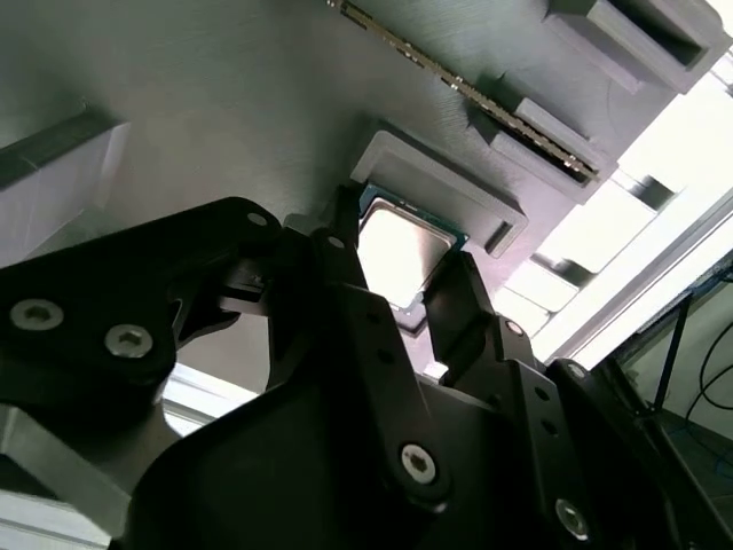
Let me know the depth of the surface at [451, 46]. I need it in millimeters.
129 millimeters
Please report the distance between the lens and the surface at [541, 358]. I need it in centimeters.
20.6 centimeters
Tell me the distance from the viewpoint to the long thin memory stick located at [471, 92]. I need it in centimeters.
11.5 centimeters
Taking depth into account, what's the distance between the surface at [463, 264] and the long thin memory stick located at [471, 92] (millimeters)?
54 millimeters
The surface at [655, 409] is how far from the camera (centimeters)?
98.0 centimeters
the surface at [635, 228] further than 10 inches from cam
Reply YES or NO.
NO
